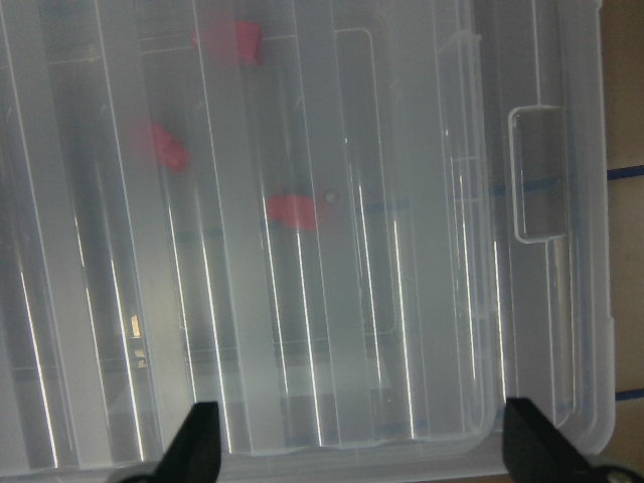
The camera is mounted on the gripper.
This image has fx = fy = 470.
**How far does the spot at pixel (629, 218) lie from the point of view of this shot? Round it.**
47 cm.

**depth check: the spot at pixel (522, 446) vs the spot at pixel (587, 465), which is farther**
The spot at pixel (522, 446).

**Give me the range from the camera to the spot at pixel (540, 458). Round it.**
12 cm.

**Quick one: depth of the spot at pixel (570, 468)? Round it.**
11 cm.

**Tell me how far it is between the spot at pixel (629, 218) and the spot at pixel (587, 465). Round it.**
44 cm.

